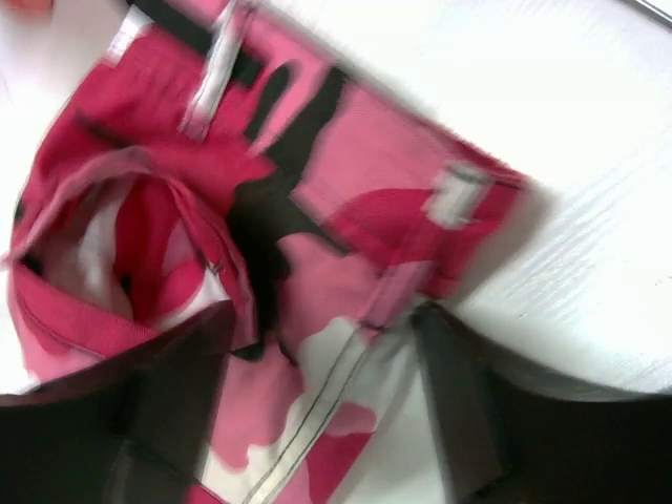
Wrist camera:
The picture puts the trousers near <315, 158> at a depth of 145 millimeters.
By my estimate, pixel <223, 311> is 141 millimeters from the camera.
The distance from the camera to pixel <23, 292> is 153 millimeters.
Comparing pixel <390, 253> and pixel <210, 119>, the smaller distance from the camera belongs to pixel <390, 253>.
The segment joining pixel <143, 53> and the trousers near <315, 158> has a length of 91 millimeters.
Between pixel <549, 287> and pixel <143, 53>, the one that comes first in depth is pixel <549, 287>.
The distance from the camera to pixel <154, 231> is 176 millimeters.
